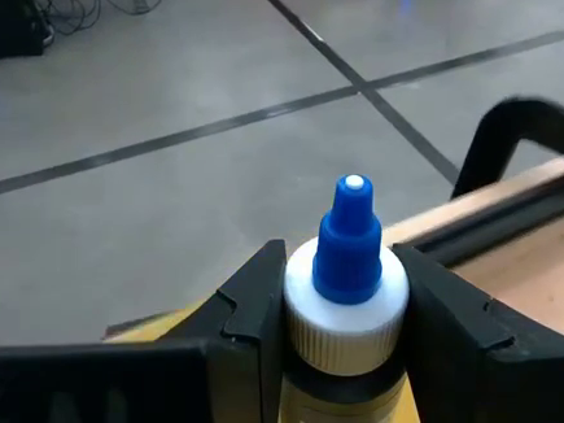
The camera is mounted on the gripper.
(1) Which vertical line of a 3x3 composition grid lies farther from the black clamp: left or right?
Solution: left
(2) Suppose the food coloring bottle seen at 346,296 stays put and the black clamp gets nudged away from it. Seen from the camera, does the black clamp slide left or right?
Solution: right
(3) If you slide a card upward over the picture from the bottom, which of the food coloring bottle seen at 346,296 or the black clamp disappears sooner?
Solution: the food coloring bottle
